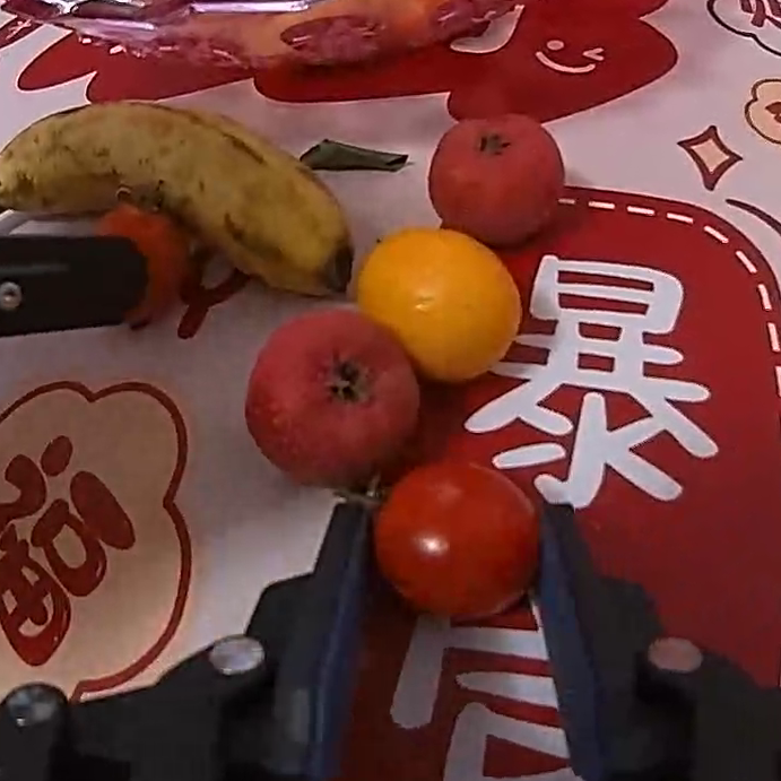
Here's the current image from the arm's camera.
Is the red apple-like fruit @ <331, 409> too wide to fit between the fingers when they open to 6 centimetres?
no
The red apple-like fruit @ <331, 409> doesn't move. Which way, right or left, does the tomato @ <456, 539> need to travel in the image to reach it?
left
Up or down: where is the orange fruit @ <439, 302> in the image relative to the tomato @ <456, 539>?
up
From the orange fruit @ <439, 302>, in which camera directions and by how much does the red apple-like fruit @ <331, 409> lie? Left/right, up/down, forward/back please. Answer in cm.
left: 1.9 centimetres, down: 2.0 centimetres and back: 1.6 centimetres
